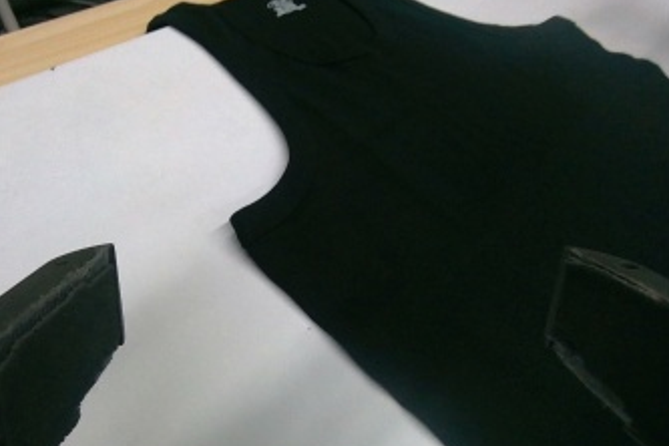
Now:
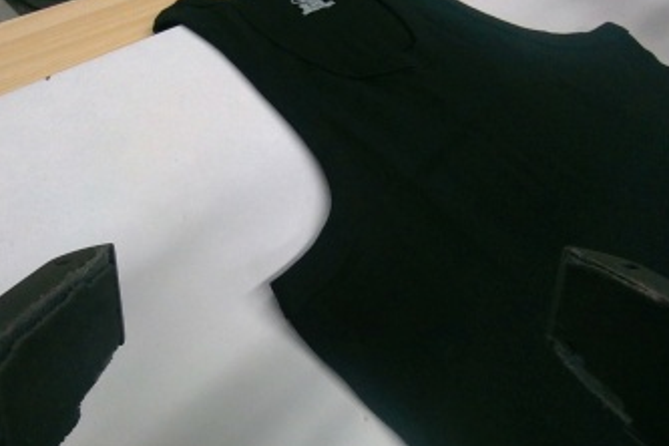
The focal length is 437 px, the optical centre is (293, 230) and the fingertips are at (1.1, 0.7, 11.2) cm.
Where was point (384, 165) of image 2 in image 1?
[339, 131]
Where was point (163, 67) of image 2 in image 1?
[152, 58]
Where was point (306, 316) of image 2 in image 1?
[261, 246]
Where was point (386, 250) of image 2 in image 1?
[336, 195]
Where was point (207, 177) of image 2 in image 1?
[183, 141]
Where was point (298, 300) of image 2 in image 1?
[255, 232]
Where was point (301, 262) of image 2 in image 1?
[260, 203]
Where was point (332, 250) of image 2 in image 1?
[288, 194]
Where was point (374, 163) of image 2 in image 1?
[330, 129]
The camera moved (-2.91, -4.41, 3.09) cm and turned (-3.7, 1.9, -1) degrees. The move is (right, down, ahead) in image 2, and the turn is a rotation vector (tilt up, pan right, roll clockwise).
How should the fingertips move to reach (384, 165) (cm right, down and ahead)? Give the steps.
Same point in image 1: (339, 131)
Lens distortion: small
Without the rotation = (339, 131) rotated by (3.7, -1.9, 1) degrees = (327, 102)
Disparity in y = 102 − 165 = -63 px
Pixels from centre = 102 − 230 = -128 px
Depth = (focal length × move down − pixels from centre × move ahead) / disparity = (437 × (-4.41) − (-128) × 3.09) / (-63) = (-1927.17 − (-395.52)) / (-63) = -1531.65 / (-63) = 24.3 cm
Right of the camera = (x − centre x) × depth / focal length = (384 − 293) × 24.3 / 437 = 5.1 cm
Down from the camera = (y − centre y) × depth / focal length = (165 − 230) × 24.3 / 437 = -3.6 cm
Offset = (right, down, depth) − fingertips = (5.1, -3.6, 24.3) − (1.1, 0.7, 11.2) = (4.0, -4.3, 13.1) cm
Between the fingers? no
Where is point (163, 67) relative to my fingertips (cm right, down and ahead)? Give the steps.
Same point in image 1: (152, 58)
Lens distortion: small
Without the rotation = (152, 58) rotated by (3.7, -1.9, 1) degrees = (135, 20)
Disparity in y = 20 − 67 = -47 px
Pixels from centre = 20 − 230 = -210 px
Depth = (focal length × move down − pixels from centre × move ahead) / disparity = (437 × (-4.41) − (-210) × 3.09) / (-47) = (-1927.17 − (-648.9)) / (-47) = -1278.27 / (-47) = 27.2 cm
Right of the camera = (x − centre x) × depth / focal length = (163 − 293) × 27.2 / 437 = -8.1 cm
Down from the camera = (y − centre y) × depth / focal length = (67 − 230) × 27.2 / 437 = -10.1 cm
Offset = (right, down, depth) − fingertips = (-8.1, -10.1, 27.2) − (1.1, 0.7, 11.2) = (-9.2, -10.8, 16.0) cm
Between the fingers? no
